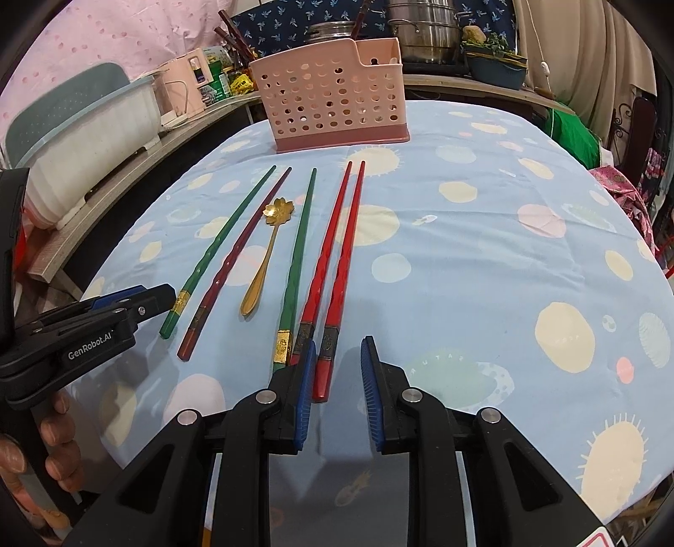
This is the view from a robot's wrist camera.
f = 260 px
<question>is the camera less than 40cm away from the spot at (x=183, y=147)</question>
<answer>no</answer>
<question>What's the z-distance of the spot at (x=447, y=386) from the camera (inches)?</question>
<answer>It's about 4in away.</answer>
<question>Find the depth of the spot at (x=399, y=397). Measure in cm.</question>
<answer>The spot at (x=399, y=397) sits about 7cm away.</answer>
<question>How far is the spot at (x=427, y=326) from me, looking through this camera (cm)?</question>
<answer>Roughly 13cm.</answer>
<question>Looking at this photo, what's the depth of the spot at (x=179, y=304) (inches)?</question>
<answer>About 7in.</answer>
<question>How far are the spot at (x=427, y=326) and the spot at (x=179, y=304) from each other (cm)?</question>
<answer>About 17cm, straight-line.</answer>
